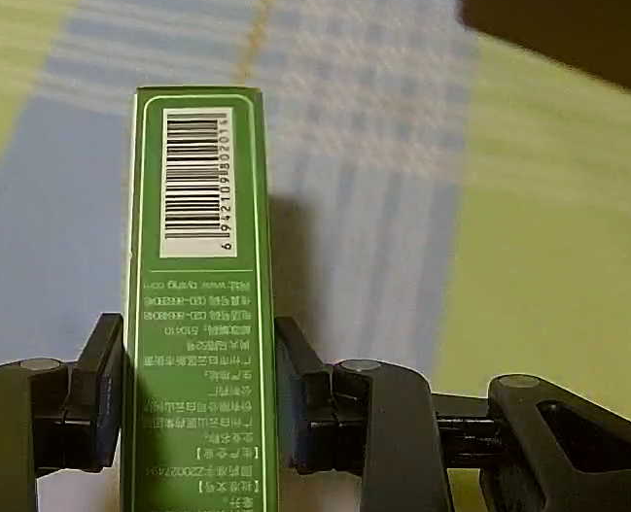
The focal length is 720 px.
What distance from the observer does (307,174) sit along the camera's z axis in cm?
22.4

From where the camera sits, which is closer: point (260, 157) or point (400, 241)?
point (260, 157)

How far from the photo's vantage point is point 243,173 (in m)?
0.143

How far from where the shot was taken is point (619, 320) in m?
0.211

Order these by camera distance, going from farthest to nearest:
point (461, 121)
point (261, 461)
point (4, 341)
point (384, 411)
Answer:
point (461, 121), point (4, 341), point (261, 461), point (384, 411)

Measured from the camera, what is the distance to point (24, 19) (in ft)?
0.793

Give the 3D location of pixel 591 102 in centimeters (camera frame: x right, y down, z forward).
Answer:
(9.7, -5.0, 23.7)

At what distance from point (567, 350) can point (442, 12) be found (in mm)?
124

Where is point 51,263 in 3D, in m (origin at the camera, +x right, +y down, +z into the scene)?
(-0.079, 0.003, 0.210)

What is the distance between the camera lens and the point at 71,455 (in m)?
0.098

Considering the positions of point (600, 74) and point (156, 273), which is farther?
point (600, 74)

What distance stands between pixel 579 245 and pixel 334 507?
4.24 inches

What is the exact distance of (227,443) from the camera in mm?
124

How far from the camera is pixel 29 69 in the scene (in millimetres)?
235

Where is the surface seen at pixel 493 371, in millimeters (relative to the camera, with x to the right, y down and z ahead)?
(51, 34, 204)

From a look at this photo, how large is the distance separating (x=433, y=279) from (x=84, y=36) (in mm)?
145

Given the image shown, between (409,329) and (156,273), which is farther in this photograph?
(409,329)

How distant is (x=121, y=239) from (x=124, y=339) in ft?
0.299

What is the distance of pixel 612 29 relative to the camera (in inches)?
8.49

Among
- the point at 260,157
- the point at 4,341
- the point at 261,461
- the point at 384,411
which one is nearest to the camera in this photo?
the point at 384,411

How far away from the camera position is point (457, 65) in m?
0.240

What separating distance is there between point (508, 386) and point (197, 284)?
2.45 inches

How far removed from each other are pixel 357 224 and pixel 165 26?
0.322 feet
